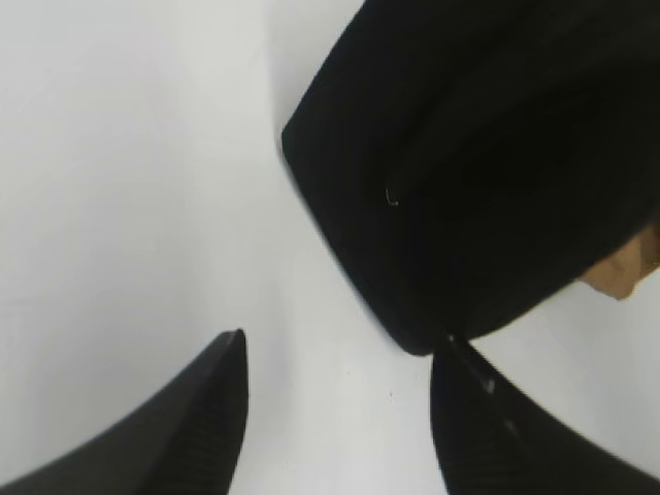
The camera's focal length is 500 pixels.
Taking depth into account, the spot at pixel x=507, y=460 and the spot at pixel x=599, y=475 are 12 mm apart.
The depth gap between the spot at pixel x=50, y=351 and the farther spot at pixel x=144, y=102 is 51 mm.
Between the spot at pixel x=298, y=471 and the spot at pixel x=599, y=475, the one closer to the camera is the spot at pixel x=599, y=475.
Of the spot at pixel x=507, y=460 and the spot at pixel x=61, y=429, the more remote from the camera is the spot at pixel x=61, y=429.
